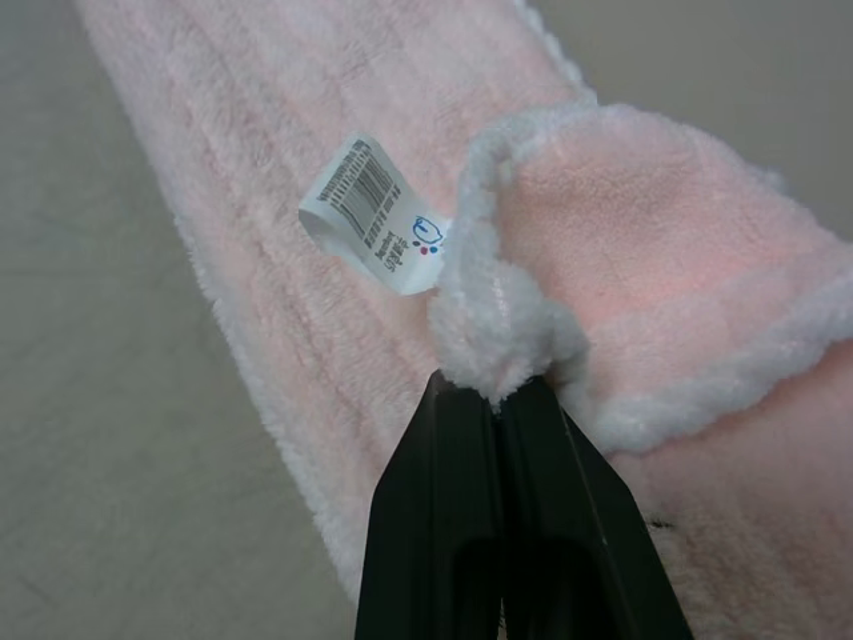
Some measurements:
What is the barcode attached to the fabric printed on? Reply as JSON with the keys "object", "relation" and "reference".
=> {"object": "barcode", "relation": "on", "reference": "white tag"}
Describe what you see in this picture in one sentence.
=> My black gripper is pinching the white fuzzy edge of a soft pink cloth, which has a white printed tag on it and lies on a plain greyish surface.
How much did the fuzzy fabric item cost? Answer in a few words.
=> Can't tell from the photo.
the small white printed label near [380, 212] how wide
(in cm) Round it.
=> Probably around 3 cm.
